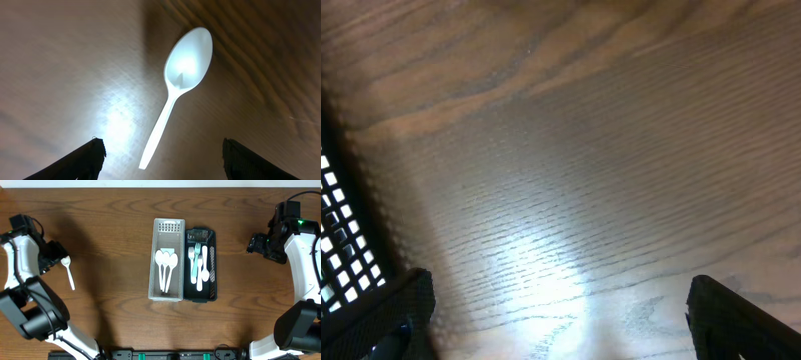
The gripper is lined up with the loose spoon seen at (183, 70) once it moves 21 mm to the right and 21 mm up.
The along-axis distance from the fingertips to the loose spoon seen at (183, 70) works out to 78 mm.
